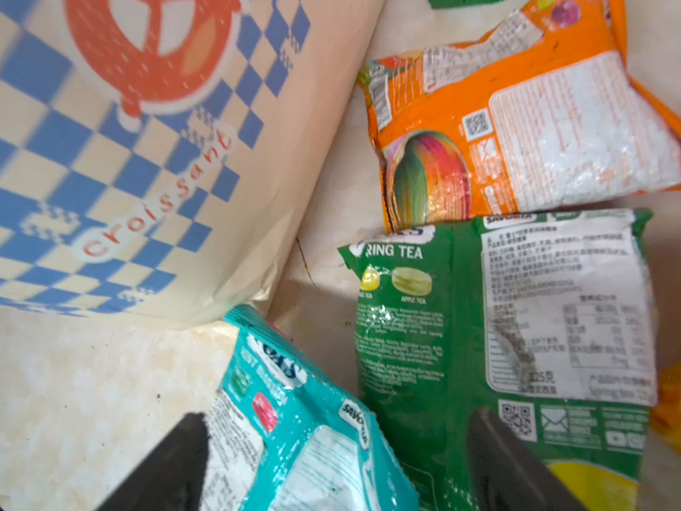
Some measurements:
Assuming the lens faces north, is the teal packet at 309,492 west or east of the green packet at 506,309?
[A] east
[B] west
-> B
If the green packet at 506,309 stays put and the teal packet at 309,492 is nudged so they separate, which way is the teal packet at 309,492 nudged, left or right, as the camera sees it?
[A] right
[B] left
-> B
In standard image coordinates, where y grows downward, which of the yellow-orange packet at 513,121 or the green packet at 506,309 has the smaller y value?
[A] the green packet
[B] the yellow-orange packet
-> B
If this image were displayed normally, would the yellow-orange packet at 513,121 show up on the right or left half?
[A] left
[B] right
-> B
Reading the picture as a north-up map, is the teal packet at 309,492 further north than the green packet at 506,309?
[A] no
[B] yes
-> A
